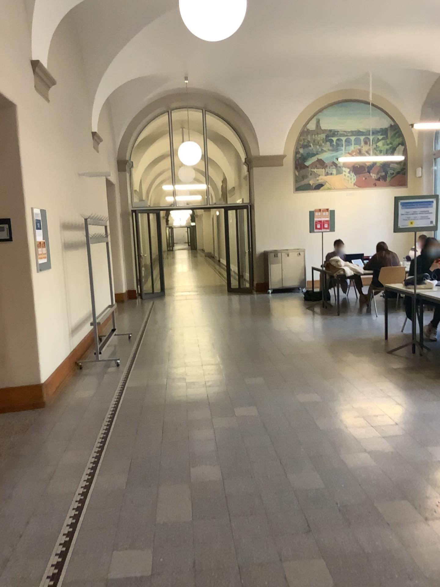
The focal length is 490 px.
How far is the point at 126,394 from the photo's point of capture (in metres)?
4.61

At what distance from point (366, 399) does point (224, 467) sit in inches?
65.2

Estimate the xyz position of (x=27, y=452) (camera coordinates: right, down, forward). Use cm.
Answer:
(-137, 118, 351)

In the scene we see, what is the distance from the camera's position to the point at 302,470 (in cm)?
306

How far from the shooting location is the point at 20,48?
432 cm

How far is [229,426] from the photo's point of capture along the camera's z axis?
3785mm

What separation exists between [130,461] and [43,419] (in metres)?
1.18

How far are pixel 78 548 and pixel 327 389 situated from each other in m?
2.71

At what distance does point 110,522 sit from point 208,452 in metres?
0.93

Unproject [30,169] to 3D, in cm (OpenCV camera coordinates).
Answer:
(-181, -112, 468)

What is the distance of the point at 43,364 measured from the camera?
4758mm

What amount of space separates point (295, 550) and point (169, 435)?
1.53 meters

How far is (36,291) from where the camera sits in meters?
4.58

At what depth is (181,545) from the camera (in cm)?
239

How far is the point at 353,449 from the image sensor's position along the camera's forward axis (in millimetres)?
3305

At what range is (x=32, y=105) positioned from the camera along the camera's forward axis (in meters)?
4.85

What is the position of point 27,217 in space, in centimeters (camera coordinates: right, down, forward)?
(-175, -63, 447)

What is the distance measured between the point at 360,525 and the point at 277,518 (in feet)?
1.38
